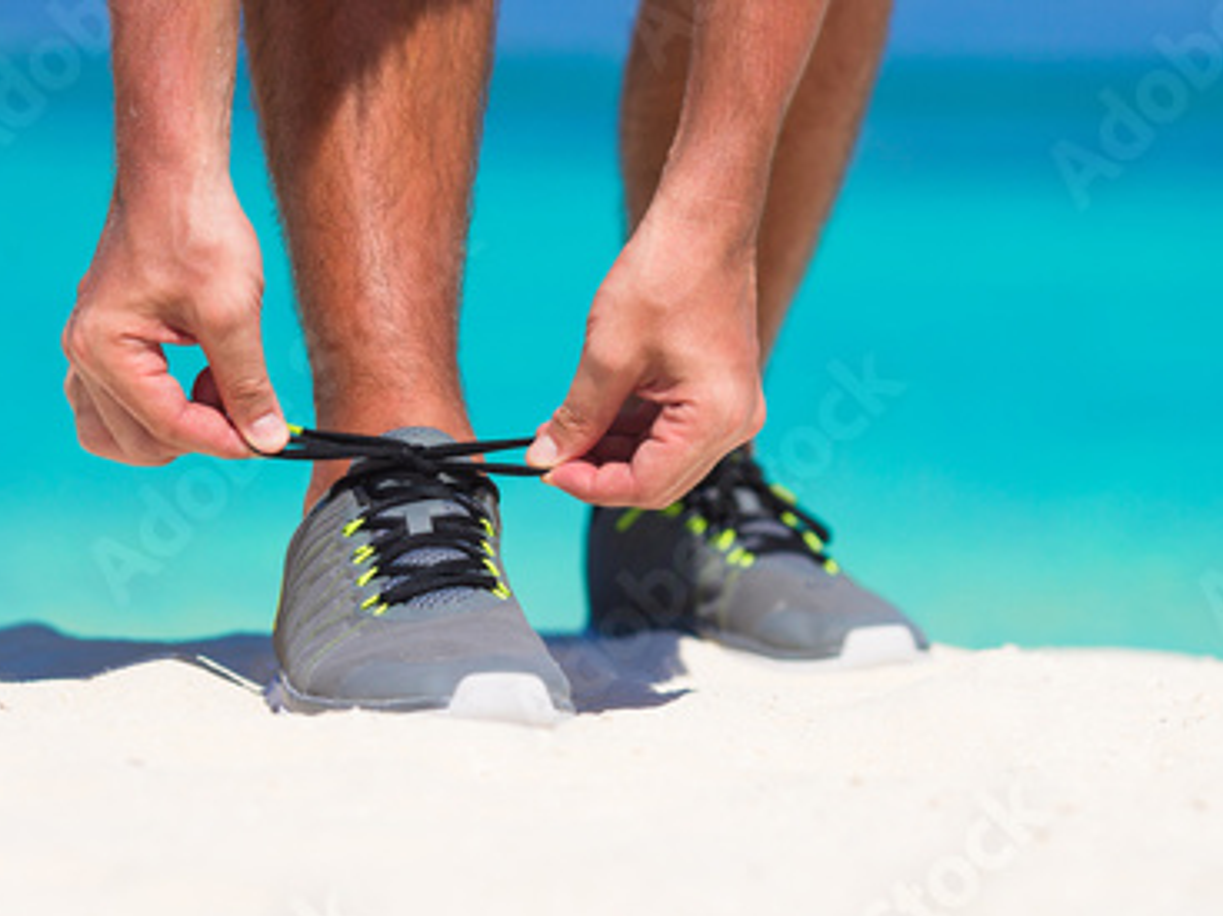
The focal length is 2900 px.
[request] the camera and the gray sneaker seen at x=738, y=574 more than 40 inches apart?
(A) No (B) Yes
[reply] (B) Yes
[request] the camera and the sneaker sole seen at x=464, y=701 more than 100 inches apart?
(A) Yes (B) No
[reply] (B) No
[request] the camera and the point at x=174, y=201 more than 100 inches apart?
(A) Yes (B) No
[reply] (B) No
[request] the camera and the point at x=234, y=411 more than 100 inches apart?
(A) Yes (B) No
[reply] (B) No
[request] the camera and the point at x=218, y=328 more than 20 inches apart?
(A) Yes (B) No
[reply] (A) Yes
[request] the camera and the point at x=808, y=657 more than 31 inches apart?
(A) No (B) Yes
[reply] (B) Yes
